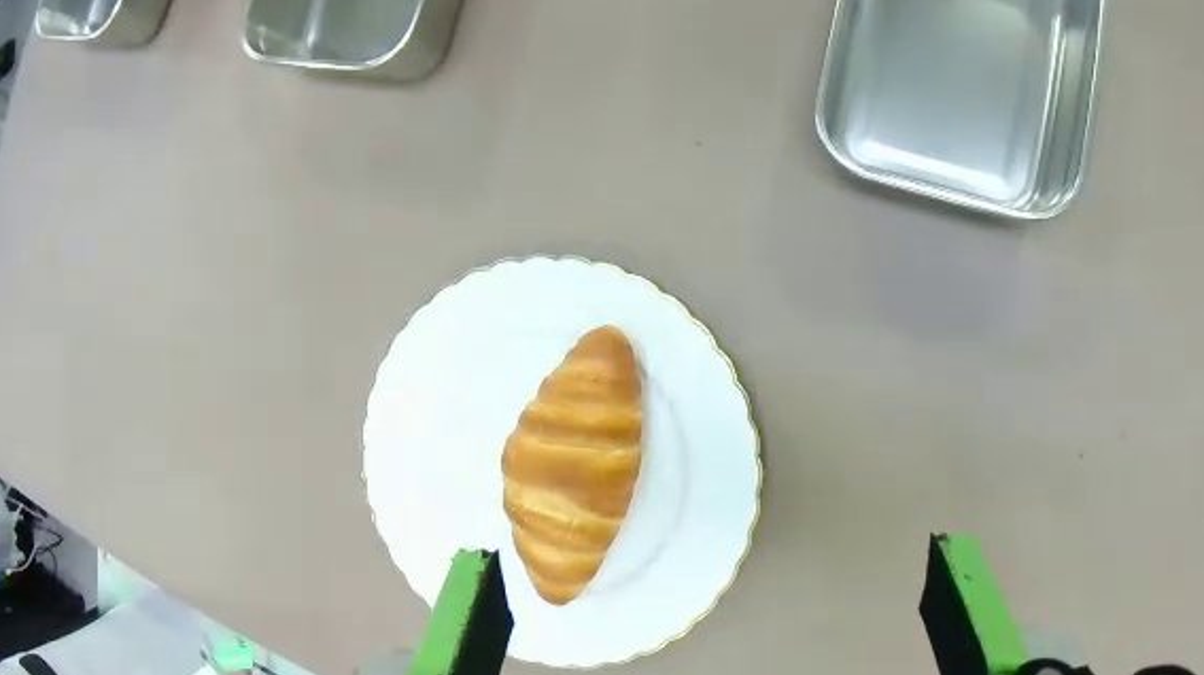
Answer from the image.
Input: To reach the container located at (969, 26), which way would the bread located at (572, 463) need to slide across the image, right or left?
Output: right
Input: Considering the gripper fingers open to 3.2 in, is the bread located at (572, 463) narrow enough to fit between them? Reply YES or NO.
Output: YES
Input: Taking the container located at (969, 26) as the starting point, is the bread located at (572, 463) up or down in the frame?
Output: down
